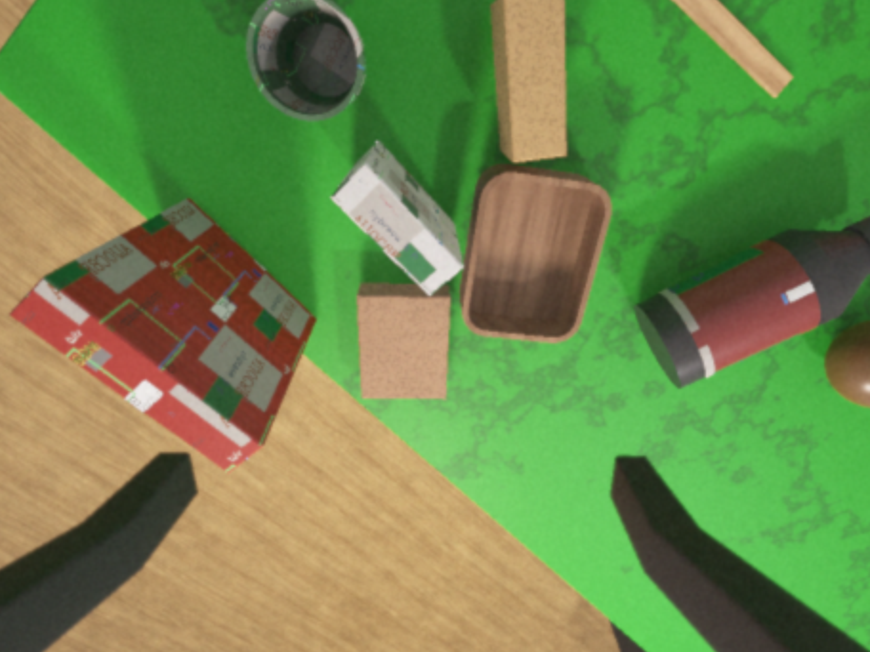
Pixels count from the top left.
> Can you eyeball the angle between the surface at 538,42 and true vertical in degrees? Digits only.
90
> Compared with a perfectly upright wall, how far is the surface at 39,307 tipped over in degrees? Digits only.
90
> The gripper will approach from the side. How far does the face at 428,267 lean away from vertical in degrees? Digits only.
90
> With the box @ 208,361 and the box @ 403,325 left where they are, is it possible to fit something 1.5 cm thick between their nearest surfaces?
yes
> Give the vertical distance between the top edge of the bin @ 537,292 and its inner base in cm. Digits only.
2.7
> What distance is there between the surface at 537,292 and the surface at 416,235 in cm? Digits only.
11.9
